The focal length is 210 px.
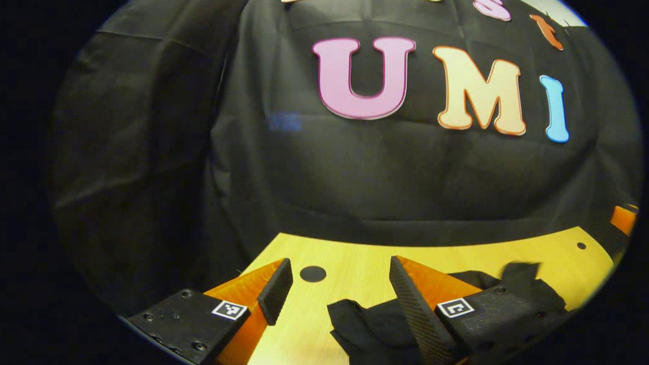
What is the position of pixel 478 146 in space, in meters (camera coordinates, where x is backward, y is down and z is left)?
(-0.454, -0.112, -0.446)

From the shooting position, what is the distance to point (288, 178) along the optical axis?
2.128 ft

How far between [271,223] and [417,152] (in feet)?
1.888

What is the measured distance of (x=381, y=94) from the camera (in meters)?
0.494

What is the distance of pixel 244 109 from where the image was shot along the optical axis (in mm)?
607

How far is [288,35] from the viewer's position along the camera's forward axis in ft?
1.675

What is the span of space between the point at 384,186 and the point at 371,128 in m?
0.195

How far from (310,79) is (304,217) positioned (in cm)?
50.5

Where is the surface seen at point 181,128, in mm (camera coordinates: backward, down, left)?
(-463, -167, 425)

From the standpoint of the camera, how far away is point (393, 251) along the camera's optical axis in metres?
0.431

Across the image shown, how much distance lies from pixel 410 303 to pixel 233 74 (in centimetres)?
80.8

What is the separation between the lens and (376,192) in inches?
22.81

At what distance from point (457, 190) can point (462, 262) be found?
25.9 cm

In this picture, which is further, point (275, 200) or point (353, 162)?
point (275, 200)

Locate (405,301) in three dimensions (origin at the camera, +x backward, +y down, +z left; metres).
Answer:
(-0.096, 0.084, -0.047)

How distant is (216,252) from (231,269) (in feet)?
0.446

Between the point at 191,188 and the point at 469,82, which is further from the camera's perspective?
the point at 191,188

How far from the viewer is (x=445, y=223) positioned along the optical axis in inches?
21.57

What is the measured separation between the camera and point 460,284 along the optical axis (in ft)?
0.273

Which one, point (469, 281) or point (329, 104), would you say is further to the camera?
point (329, 104)

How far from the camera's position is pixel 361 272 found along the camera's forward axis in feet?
1.193
